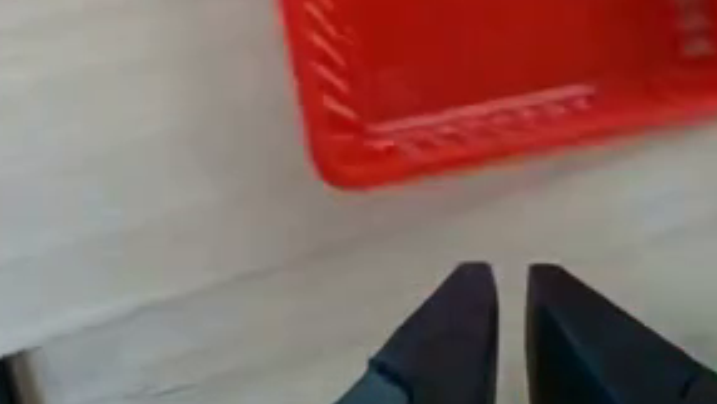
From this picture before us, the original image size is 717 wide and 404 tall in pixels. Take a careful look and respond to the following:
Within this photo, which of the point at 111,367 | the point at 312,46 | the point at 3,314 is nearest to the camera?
the point at 312,46

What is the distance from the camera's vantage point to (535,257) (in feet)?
1.193

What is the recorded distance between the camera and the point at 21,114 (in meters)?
0.217

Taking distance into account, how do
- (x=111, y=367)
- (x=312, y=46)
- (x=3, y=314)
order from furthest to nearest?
(x=111, y=367) > (x=3, y=314) > (x=312, y=46)

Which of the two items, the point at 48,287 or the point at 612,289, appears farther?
the point at 612,289

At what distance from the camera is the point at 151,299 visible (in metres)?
0.217

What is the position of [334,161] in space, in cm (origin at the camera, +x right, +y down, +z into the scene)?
(-0.4, -0.8, 16.2)

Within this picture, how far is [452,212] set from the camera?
0.364m

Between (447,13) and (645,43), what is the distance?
5.6 cm

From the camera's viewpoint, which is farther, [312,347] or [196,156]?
[312,347]

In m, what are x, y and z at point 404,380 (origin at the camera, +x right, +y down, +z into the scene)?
(0.004, 0.015, 0.072)

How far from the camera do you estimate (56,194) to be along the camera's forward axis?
21.7cm

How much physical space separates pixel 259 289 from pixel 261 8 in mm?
171

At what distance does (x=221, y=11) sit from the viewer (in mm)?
218

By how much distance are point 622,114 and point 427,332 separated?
0.341ft

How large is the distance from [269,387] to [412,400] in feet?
0.996

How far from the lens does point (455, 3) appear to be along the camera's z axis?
0.220 metres

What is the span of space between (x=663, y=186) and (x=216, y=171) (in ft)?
0.758

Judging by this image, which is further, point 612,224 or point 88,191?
point 612,224

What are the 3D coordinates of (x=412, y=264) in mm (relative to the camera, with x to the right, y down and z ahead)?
(25, 28, 363)

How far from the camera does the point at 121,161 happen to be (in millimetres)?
217

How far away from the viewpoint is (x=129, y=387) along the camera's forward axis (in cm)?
36.1

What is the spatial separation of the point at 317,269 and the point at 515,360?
0.319ft
